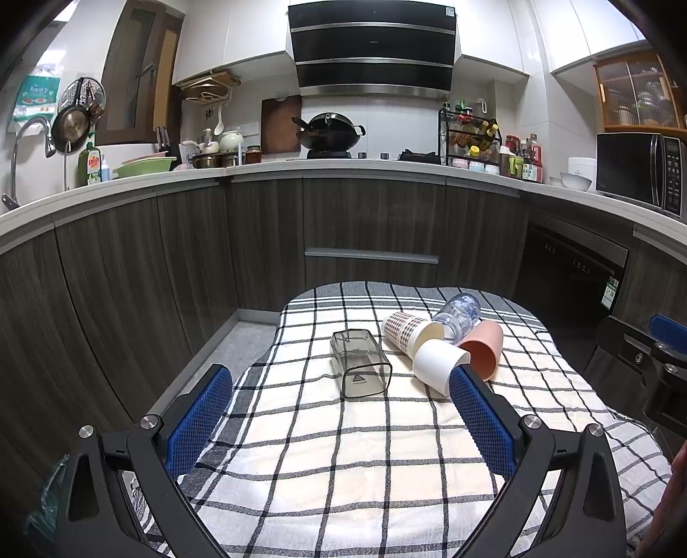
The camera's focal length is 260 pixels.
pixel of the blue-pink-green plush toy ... not in frame
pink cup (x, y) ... (483, 349)
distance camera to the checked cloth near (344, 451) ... 0.255 m
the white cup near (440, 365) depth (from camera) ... 0.316 m
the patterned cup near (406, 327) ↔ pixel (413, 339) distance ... 0.028 m
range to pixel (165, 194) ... 0.707 m
